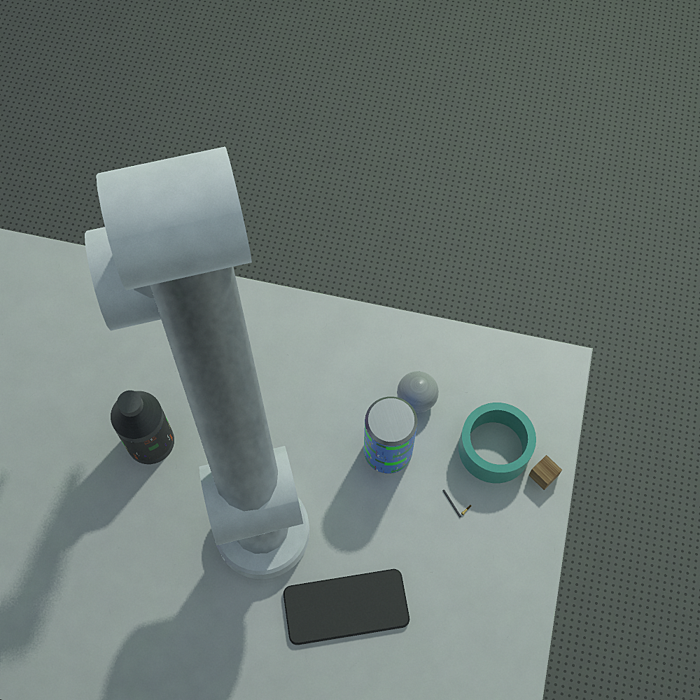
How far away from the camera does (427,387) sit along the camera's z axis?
1380mm

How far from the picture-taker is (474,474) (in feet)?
4.519

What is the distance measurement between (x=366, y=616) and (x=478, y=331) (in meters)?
0.432

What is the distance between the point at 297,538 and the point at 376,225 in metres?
1.339

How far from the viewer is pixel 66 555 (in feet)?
4.403

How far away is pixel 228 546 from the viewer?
1.312m

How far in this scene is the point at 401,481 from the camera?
1383 mm

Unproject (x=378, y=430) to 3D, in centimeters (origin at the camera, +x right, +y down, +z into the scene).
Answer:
(3.5, 10.0, 128.3)

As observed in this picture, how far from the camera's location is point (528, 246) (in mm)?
2507

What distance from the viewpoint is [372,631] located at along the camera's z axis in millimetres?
1296

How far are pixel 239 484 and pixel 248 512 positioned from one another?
0.064 meters

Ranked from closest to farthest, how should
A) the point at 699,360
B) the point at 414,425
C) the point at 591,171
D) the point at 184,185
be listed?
1. the point at 184,185
2. the point at 414,425
3. the point at 699,360
4. the point at 591,171

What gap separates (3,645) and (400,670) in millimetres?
497

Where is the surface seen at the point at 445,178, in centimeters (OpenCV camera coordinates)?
(23.9, -42.8, 258.6)

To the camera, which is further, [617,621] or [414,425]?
[617,621]

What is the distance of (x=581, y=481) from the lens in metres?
2.264

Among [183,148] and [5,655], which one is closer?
[5,655]

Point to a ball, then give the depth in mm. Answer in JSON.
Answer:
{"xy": [418, 390], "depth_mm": 1377}
